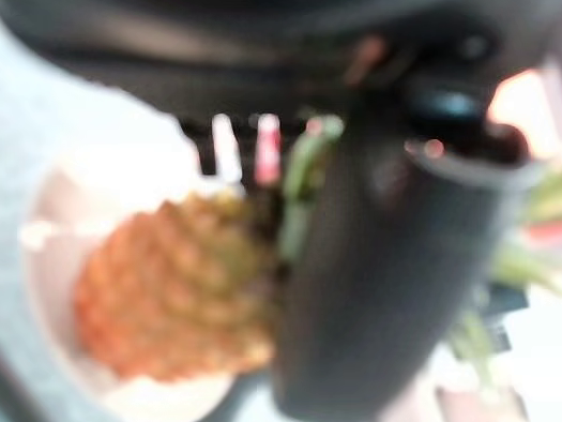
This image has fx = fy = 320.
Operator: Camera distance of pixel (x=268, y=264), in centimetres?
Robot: It's 10.4 centimetres away.
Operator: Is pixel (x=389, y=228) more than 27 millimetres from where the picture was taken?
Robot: Yes.
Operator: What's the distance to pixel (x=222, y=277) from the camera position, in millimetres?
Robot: 103 millimetres.
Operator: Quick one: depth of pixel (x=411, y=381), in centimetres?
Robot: Approximately 7.5 centimetres.
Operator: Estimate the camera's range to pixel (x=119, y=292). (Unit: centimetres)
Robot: It's 11.2 centimetres away.
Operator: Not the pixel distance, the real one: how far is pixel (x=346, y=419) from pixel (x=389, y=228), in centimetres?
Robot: It's about 5.9 centimetres.
